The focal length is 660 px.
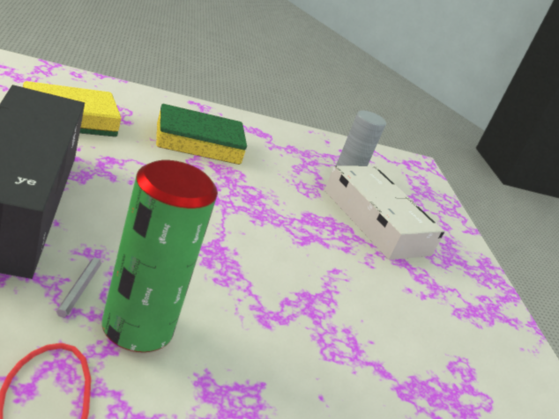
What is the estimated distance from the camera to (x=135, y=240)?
1.385 feet

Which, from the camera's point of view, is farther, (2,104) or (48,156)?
(2,104)

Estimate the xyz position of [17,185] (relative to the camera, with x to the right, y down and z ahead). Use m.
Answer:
(-0.191, -0.018, 0.482)

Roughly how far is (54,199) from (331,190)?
1.091 ft

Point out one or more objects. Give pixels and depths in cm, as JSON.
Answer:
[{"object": "can", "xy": [157, 253], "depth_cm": 42.1}, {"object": "cylinder", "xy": [361, 139], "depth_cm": 77.8}, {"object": "box", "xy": [383, 212], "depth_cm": 69.5}]

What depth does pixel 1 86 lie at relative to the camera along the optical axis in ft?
2.415

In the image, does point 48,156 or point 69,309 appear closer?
point 69,309

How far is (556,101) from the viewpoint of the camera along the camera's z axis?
8.867 feet

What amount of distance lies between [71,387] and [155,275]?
90 millimetres

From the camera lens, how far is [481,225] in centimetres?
248.3

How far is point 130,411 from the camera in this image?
1.398ft

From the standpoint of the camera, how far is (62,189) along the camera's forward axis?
1.922 feet

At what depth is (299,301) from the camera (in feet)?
1.899

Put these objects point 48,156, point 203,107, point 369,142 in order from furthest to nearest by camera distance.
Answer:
point 203,107, point 369,142, point 48,156

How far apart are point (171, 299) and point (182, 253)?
0.040 metres

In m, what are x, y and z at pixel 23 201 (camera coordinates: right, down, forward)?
(-0.182, -0.006, 0.469)

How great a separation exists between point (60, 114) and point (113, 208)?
96 millimetres

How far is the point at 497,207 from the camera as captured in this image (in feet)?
8.779
